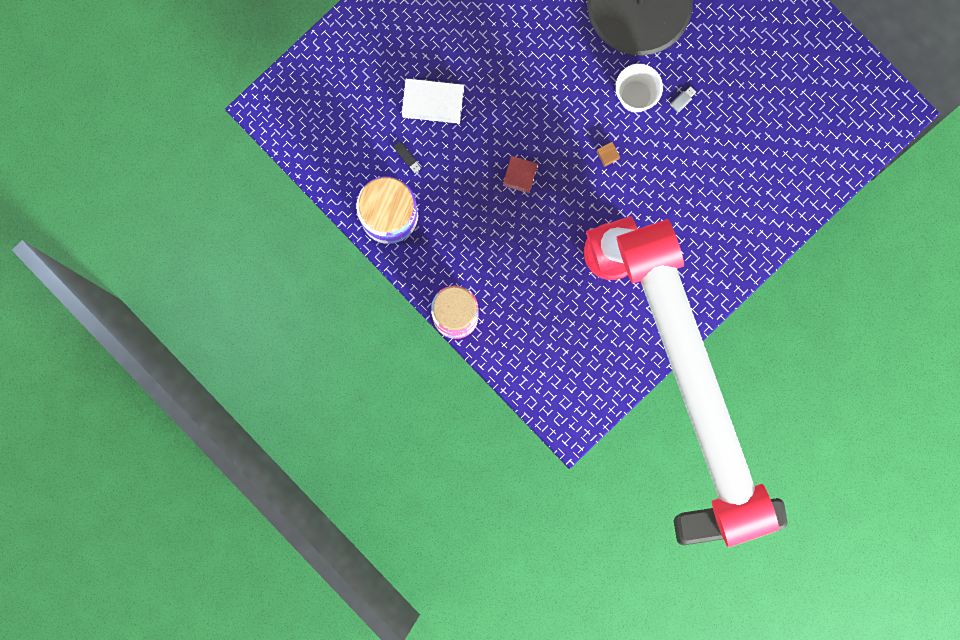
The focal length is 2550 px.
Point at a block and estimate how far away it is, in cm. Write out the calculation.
Pixel: (432, 101)
Opposite edges: (404, 98), (461, 104)
Size in the image = sqrt((461 - 404)**2 + (104 - 98)**2) = 57 px
Actual size ~ 8.5 cm
Depth = focal length * actual size / size in the image = 2550 * 8.5 / 57 = 380.3 cm
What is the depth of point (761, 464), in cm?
449.4
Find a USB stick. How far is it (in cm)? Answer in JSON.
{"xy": [406, 156], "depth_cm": 380.6}
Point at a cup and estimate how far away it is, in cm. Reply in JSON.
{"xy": [639, 87], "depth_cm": 382.0}
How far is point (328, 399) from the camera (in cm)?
450.3
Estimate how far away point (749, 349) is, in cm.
451.0
